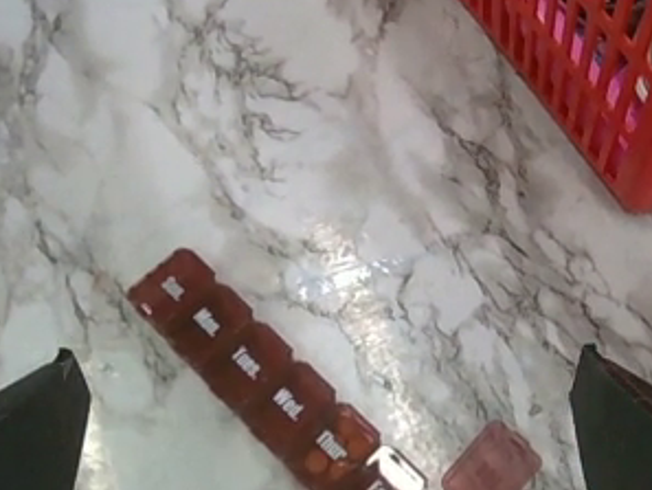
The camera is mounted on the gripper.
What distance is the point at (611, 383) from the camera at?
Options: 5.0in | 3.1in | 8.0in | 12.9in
5.0in
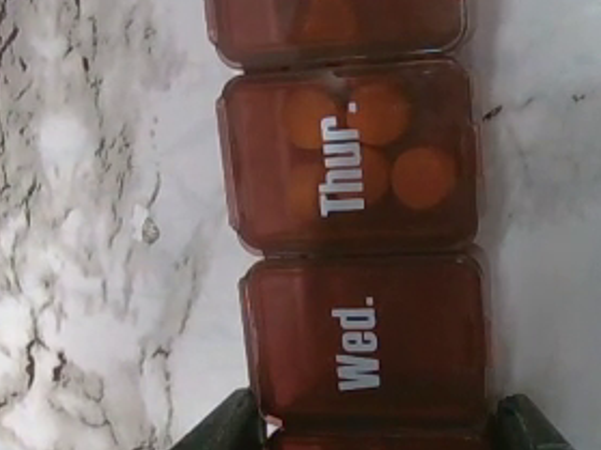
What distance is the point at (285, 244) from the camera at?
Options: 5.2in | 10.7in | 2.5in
5.2in
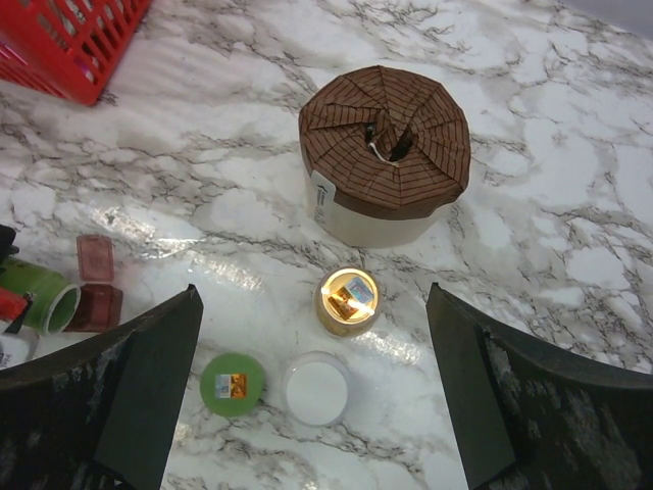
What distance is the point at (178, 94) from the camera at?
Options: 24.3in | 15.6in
15.6in
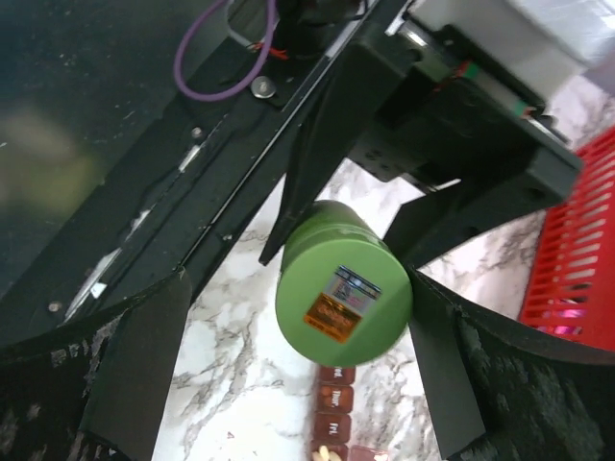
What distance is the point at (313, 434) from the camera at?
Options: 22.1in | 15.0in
15.0in
